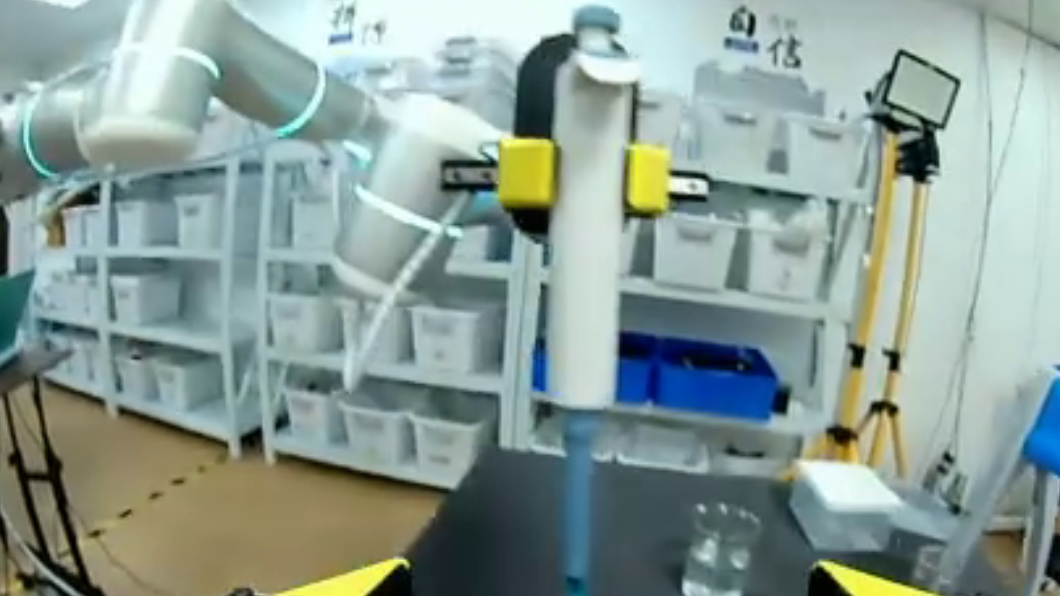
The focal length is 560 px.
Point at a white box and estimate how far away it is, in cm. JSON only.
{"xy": [693, 245], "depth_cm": 174.2}
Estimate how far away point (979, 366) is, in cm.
232.4
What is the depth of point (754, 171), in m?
1.77
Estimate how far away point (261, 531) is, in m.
1.66
